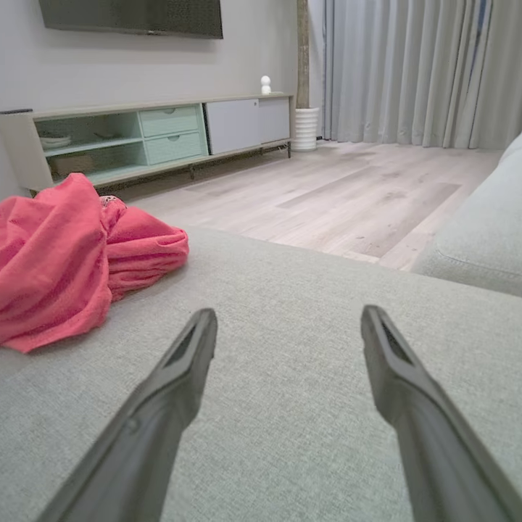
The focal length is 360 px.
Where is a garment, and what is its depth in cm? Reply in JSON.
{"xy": [58, 267], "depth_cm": 29.8}
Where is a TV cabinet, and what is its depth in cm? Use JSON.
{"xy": [146, 138], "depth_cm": 200.8}
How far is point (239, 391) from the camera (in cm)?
24.1
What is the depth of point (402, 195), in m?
1.974
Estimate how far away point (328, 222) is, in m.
1.647
